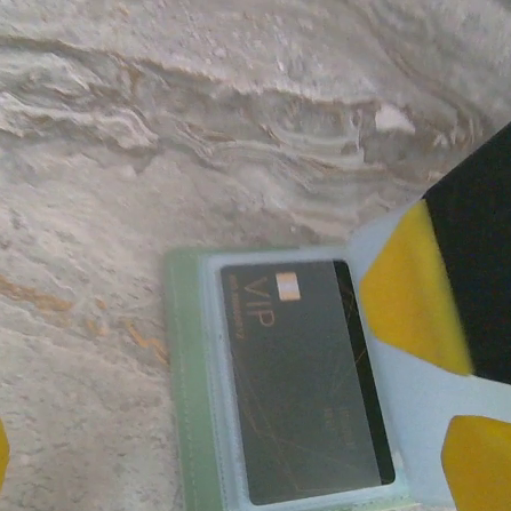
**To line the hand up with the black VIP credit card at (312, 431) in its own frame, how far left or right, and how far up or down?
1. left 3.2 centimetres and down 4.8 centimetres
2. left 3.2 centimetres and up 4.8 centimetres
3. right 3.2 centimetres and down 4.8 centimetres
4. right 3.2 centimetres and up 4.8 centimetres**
3

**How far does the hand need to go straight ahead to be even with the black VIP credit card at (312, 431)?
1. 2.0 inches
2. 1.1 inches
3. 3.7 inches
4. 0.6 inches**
1

